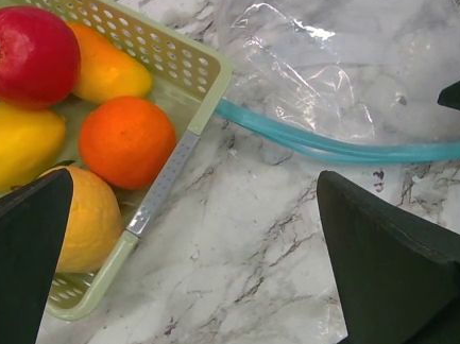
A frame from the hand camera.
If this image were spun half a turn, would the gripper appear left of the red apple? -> yes
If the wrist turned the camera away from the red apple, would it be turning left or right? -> right
